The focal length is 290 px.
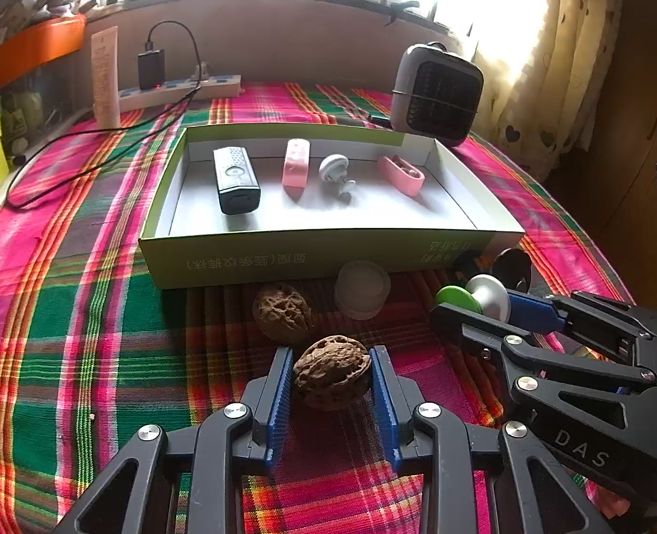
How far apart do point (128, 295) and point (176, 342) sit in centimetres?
4.4

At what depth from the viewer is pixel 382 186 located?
0.241 meters

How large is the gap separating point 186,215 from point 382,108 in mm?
409

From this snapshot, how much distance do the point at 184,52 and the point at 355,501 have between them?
674 millimetres

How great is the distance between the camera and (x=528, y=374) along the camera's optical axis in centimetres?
8.0

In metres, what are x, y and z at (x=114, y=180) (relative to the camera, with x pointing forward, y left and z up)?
(0.199, 0.187, 0.078)

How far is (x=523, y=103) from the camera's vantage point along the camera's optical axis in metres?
0.572

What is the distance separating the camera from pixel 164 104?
34.6 centimetres

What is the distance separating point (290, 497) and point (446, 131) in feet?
1.324

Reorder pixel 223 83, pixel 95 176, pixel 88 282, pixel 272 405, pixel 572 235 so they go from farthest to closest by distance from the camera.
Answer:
1. pixel 223 83
2. pixel 572 235
3. pixel 95 176
4. pixel 88 282
5. pixel 272 405

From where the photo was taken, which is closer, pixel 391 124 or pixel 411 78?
pixel 411 78

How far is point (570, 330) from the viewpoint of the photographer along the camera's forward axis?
114mm

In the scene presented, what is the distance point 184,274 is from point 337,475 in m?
0.114

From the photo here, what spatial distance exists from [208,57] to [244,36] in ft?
0.268

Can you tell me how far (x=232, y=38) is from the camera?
0.423m

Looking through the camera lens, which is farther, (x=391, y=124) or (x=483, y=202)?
(x=391, y=124)

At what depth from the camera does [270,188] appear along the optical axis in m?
0.211

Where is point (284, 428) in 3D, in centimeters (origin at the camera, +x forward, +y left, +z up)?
(8.4, 1.5, -5.3)

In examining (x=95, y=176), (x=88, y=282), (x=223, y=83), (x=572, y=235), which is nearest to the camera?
(x=88, y=282)

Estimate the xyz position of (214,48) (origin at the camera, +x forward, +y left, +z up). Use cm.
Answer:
(42.5, 22.3, 43.3)

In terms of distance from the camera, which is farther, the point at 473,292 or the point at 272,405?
the point at 473,292

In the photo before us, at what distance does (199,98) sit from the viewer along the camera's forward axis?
1.186ft

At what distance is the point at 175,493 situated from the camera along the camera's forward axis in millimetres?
55
